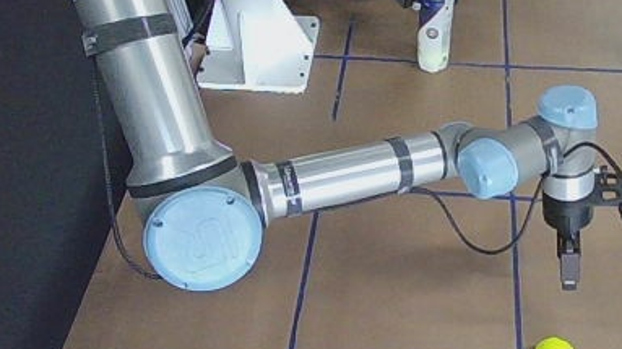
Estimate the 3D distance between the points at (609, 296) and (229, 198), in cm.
77.3
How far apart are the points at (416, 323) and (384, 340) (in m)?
0.065
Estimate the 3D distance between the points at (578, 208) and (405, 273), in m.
0.386
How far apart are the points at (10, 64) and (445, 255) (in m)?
0.808
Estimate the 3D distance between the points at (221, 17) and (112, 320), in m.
0.725
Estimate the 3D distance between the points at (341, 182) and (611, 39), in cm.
101.7
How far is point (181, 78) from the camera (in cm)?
60.7
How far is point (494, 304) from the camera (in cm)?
109.9
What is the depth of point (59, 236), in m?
1.168
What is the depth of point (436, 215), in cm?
121.5
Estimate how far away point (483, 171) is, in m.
0.759
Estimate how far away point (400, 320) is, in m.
1.080
